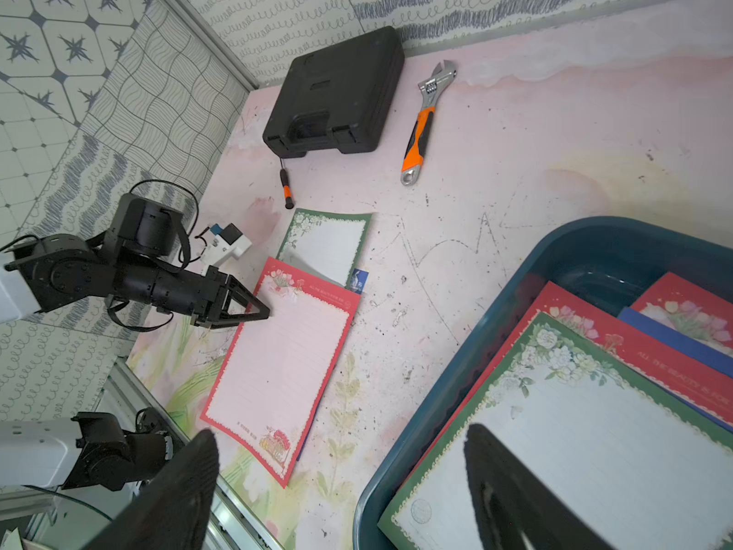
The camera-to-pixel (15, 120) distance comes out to 46.7 centimetres.
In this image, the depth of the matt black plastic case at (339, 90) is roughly 49.6 centimetres.
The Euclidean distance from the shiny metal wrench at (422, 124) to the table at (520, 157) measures 14.2 centimetres.
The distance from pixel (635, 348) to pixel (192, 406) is 59.2 centimetres.
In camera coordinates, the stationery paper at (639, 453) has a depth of 26.2 centimetres.
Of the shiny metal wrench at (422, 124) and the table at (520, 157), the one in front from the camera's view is the table.
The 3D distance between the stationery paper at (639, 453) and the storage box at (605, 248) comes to 15.2 centimetres.
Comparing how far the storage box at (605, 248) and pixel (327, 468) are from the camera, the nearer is the storage box at (605, 248).
